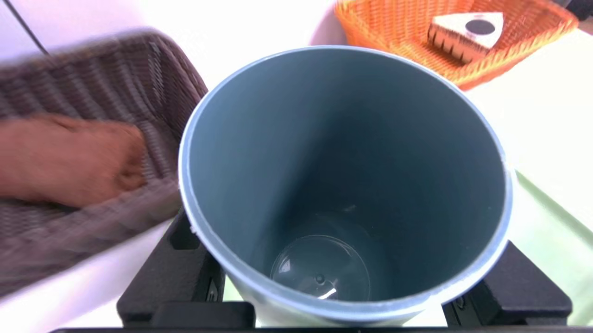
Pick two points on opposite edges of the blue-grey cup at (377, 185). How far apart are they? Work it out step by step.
Actual span ≈ 7.4 cm
Edge pixels: (180, 187), (511, 185)
Span in the image = √((511 - 180)² + (187 - 185)²) = 331 px
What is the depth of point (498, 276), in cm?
7.7
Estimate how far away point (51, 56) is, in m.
0.28
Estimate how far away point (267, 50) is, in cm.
41.2
